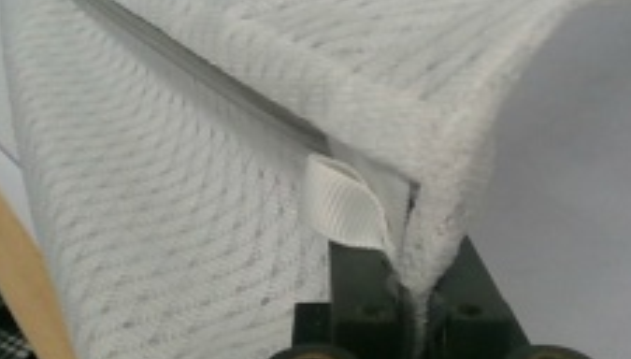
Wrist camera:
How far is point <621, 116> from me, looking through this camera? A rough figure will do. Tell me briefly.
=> Point <621, 116> sits 6 in from the camera.
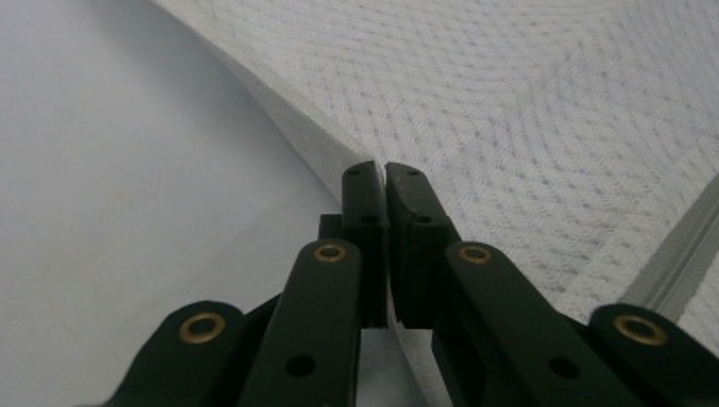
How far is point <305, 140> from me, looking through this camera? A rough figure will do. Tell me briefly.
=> Point <305, 140> sits 5 in from the camera.
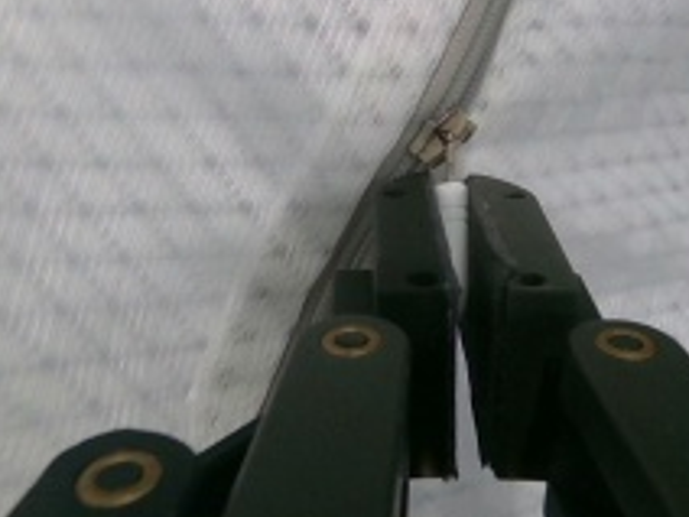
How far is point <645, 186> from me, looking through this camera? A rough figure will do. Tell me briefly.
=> Point <645, 186> sits 6 in from the camera.
